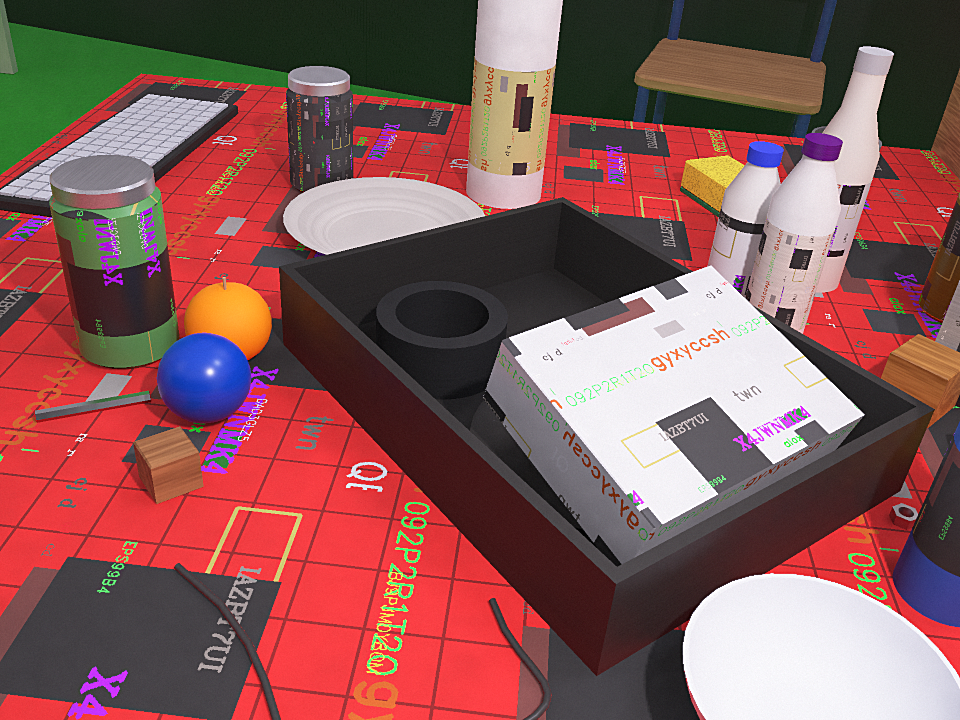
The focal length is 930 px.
What depth does the camera see the ball at (204, 378) at?
Answer:
The ball at (204, 378) sits about 0.650 m away.
Between the plate at (372, 212) and the nut at (903, 516), how far is it?
Answer:
Somewhere around 0.612 m.
distance camera the nut at (903, 516)
Answer:
0.645 m.
For this image, determine the depth of the spot at pixel (701, 12).
Answer:
The camera is 2.945 m from the spot at pixel (701, 12).
Tell me how far into the scene the spot at pixel (776, 647) sits, measured from the camera.
Answer:
The depth is 0.535 m.
Give me the depth of the plate at (372, 212).
Answer:
I'd say 1.009 m.
Kindly provide the distance between the spot at pixel (845, 327) and the ball at (204, 378).
Answer:
Straight line: 0.587 m.
Compute the norm of the vector from the spot at pixel (782, 561) to the spot at pixel (499, 172).
Answer:
approx 0.567 m
